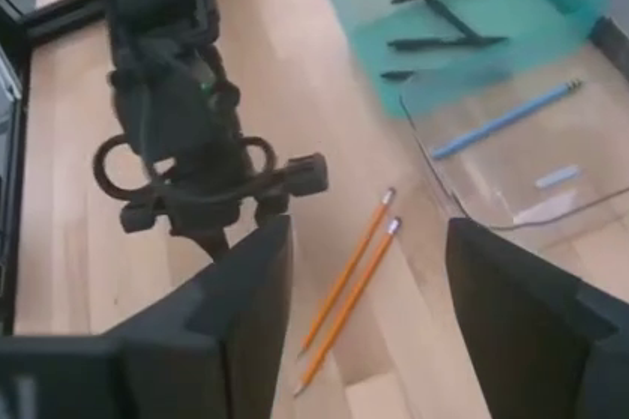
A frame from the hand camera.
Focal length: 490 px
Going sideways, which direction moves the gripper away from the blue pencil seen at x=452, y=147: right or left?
left

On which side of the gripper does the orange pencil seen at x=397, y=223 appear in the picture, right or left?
right

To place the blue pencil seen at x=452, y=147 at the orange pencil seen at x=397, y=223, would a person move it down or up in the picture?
down

